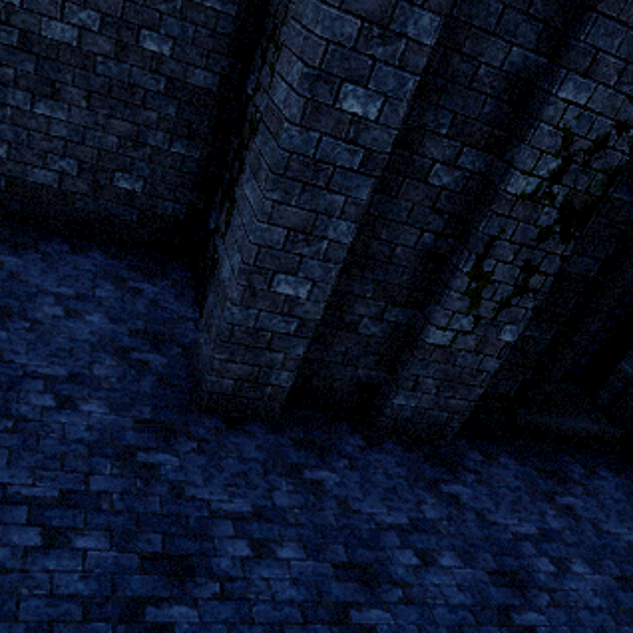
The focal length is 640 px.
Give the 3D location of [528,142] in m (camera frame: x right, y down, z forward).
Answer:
(1.65, -1.31, 5.39)

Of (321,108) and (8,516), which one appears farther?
(321,108)

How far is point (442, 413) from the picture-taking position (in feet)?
21.9

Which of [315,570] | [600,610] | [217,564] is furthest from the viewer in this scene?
[600,610]

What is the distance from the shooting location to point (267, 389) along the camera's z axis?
594cm

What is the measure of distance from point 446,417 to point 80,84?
5.38m

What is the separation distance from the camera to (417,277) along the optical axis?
609 centimetres

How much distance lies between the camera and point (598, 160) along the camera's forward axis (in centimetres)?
560

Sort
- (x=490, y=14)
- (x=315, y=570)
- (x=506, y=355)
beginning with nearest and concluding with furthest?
(x=315, y=570), (x=490, y=14), (x=506, y=355)

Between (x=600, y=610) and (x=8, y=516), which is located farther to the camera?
(x=600, y=610)

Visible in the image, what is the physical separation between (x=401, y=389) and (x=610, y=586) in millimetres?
2690

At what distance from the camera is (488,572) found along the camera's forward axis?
5.36 m

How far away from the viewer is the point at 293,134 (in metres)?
4.83

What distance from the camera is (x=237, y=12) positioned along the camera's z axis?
7.43 meters

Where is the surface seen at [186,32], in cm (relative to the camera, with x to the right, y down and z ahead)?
(-143, -298, 739)

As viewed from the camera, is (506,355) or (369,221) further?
(506,355)

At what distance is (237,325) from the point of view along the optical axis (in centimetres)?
551

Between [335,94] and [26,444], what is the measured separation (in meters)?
3.44

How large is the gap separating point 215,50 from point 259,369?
12.6ft

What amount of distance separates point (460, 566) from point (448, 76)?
394cm

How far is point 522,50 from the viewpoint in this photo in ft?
17.3

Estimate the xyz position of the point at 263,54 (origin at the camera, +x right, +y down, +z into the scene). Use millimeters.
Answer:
(-557, -2580, 6956)

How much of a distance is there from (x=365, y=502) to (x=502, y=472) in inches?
80.3
